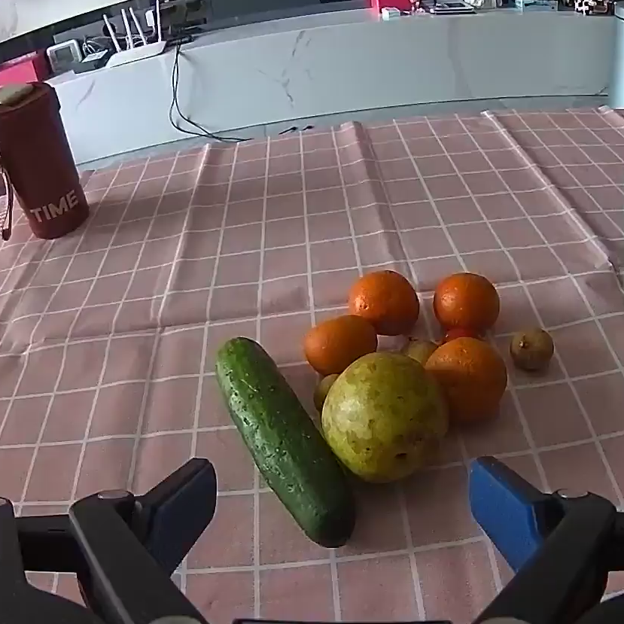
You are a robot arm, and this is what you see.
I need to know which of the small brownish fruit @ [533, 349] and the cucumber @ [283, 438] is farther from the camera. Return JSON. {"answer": "small brownish fruit"}
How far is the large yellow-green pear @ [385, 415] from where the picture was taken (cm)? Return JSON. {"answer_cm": 25.9}
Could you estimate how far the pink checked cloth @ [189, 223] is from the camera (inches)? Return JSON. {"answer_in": 20.5}
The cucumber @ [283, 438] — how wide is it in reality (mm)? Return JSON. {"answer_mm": 38}
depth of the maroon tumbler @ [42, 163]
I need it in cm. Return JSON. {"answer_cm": 49.2}
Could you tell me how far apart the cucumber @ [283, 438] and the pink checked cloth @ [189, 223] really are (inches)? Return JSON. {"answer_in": 12.2}
